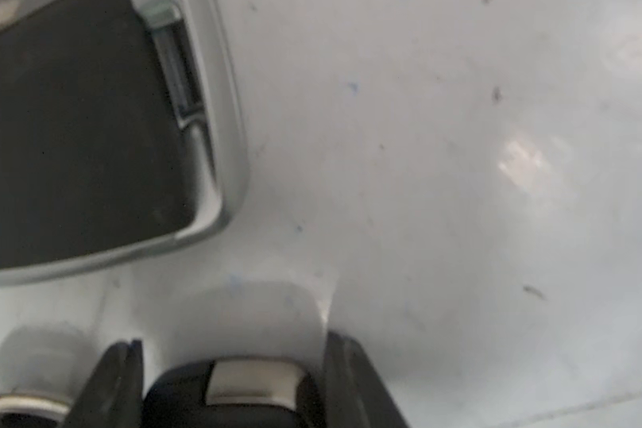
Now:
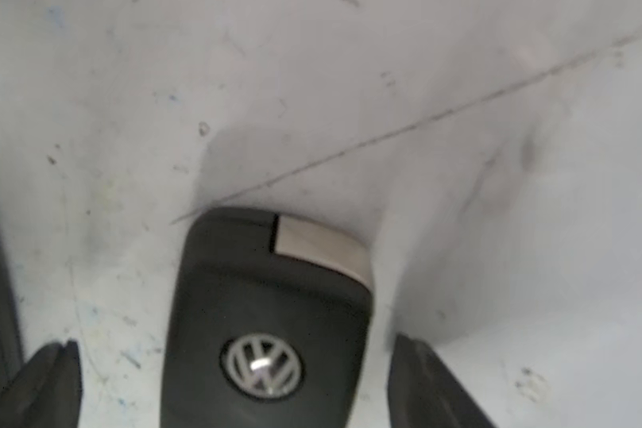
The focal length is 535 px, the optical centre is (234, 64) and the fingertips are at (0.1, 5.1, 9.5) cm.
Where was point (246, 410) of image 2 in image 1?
out of view
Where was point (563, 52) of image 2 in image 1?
out of view
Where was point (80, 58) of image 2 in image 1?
[255, 318]
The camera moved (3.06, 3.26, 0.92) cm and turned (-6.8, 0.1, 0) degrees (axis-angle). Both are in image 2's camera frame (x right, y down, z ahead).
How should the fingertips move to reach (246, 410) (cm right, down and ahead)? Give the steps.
Match in image 1: out of view, so can't triangulate
Depth ≈ 9.3 cm
Right of the camera ≈ 0.2 cm
Down from the camera ≈ 5.6 cm
From the fingertips = (right, down, depth) - fingertips = (0.2, 5.6, 9.3) - (0.1, 5.1, 9.5) = (0.1, 0.5, -0.2) cm
Between the fingers? yes
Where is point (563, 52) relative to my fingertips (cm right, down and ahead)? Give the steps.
Match in image 1: out of view, so can't triangulate
Depth ≈ 7.6 cm
Right of the camera = (x - centre x) × depth / focal length = (563 - 234) × 7.6 / 535 = 4.7 cm
Down from the camera = (y - centre y) × depth / focal length = (52 - 64) × 7.6 / 535 = -0.2 cm
From the fingertips = (right, down, depth) - fingertips = (4.7, -0.2, 7.6) - (0.1, 5.1, 9.5) = (4.6, -5.3, -1.9) cm
Between the fingers? no
